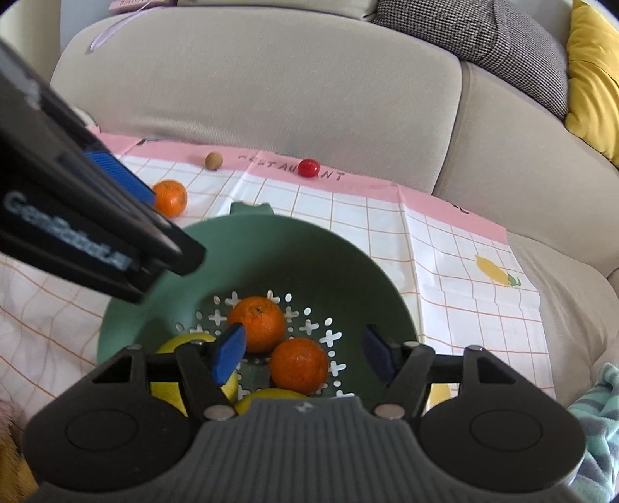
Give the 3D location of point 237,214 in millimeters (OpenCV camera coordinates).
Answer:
(-49, -33, 206)

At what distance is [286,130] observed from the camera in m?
0.468

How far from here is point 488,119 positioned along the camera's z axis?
42.3cm

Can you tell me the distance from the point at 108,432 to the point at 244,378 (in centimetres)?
17.5

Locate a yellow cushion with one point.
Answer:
(592,70)

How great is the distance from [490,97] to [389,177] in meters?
0.276

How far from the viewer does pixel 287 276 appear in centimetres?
24.4

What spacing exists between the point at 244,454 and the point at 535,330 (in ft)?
1.352

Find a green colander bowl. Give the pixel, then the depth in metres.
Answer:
(271, 248), 0.229 metres

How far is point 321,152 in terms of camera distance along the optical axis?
1.581 feet

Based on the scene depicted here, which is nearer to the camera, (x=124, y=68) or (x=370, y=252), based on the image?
(x=370, y=252)

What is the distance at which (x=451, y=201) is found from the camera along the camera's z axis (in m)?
0.504

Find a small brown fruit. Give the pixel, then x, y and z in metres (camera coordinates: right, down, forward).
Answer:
(214,159), at (-0.130, -0.144, 0.385)

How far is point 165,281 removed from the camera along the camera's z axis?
196mm

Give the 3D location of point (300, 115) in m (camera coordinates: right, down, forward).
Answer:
(-0.009, -0.248, 0.455)

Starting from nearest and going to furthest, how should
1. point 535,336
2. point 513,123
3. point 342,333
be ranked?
point 342,333
point 535,336
point 513,123

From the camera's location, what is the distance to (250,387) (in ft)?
0.673

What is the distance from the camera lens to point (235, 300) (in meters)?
0.249

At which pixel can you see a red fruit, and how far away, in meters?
(308, 167), 0.415 meters

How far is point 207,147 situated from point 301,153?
0.162m
